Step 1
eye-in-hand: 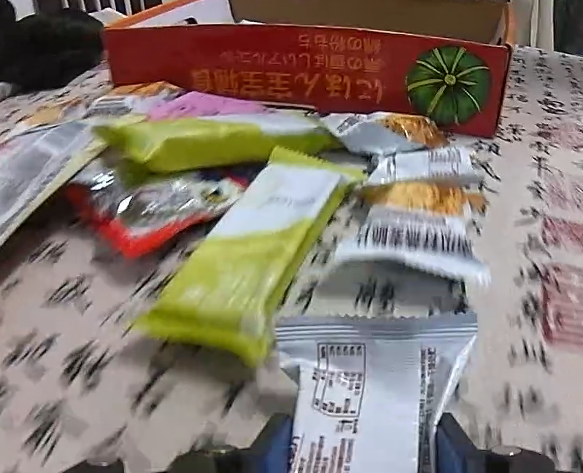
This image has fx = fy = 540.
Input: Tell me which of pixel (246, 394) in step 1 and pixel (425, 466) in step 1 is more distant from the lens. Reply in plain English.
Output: Depth comparison of pixel (246, 394) in step 1 and pixel (425, 466) in step 1: the farther is pixel (246, 394) in step 1.
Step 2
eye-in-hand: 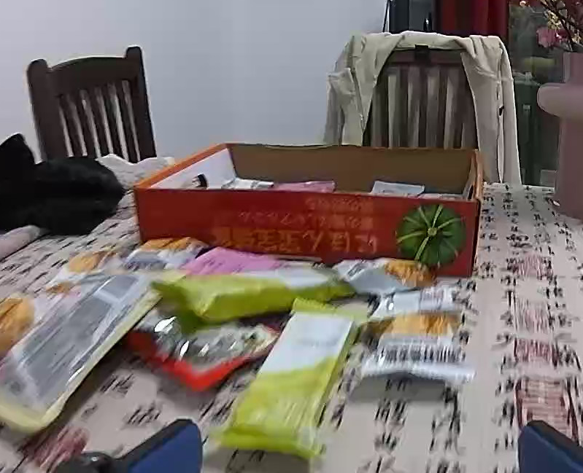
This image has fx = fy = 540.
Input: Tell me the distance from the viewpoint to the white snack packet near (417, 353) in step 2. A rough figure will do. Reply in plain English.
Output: The white snack packet near (417, 353) in step 2 has a depth from the camera of 0.29 m.
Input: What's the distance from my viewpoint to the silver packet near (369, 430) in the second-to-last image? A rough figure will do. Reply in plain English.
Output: The silver packet near (369, 430) in the second-to-last image has a depth from the camera of 0.12 m.
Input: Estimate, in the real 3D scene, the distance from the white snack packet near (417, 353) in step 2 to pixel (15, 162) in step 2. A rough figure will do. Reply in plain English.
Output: The distance separating the white snack packet near (417, 353) in step 2 and pixel (15, 162) in step 2 is roughly 0.62 m.
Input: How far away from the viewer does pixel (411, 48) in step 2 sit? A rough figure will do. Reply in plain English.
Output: Relative to the camera, pixel (411, 48) in step 2 sits at a depth of 1.38 m.
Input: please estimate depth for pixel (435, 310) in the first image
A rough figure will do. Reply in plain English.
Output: Pixel (435, 310) in the first image lies at roughly 0.21 m from the camera.
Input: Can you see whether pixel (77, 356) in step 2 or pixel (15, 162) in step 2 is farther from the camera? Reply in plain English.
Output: Depth comparison of pixel (77, 356) in step 2 and pixel (15, 162) in step 2: the farther is pixel (15, 162) in step 2.
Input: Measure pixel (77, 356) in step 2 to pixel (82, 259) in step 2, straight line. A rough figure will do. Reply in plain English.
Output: The distance from pixel (77, 356) in step 2 to pixel (82, 259) in step 2 is 0.20 m.
